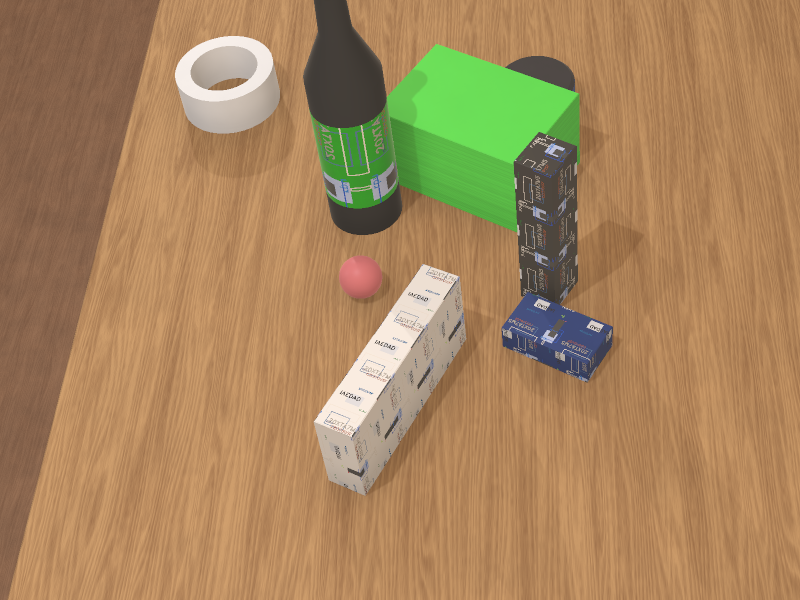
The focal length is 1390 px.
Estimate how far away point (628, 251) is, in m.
1.381
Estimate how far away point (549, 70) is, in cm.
151.5
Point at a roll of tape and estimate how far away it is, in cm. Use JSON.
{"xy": [222, 67], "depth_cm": 160.1}
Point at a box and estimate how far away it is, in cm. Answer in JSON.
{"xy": [473, 130], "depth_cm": 137.4}
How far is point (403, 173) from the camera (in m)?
1.455
